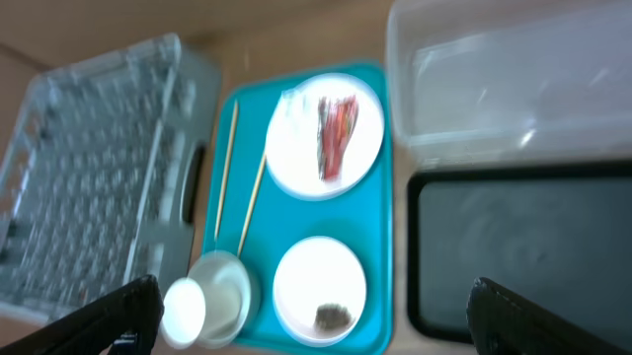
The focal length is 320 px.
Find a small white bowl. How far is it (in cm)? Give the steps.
Position in the image: (319, 276)
Edge pixels: (273, 291), (365, 291)
Span in pixels = 365 - 273 = 92 px
Real span ≈ 11.8 cm
Distance from the camera = focal length × real span / span in pixels = 320 × 11.8 / 92 = 41.0 cm
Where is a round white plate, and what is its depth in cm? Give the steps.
Position in the image: (292, 128)
Edge pixels: (296, 195), (353, 76)
Span in pixels = √((353 - 296)² + (195 - 76)²) = 132 px
Real span ≈ 20.2 cm
Distance from the camera = focal length × real span / span in pixels = 320 × 20.2 / 132 = 49.0 cm
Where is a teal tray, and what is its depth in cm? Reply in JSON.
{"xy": [352, 217], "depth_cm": 44.1}
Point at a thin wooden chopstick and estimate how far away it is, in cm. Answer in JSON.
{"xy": [262, 164], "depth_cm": 52.7}
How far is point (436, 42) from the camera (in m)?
0.440
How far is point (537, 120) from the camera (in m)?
0.377
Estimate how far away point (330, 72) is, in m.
0.518
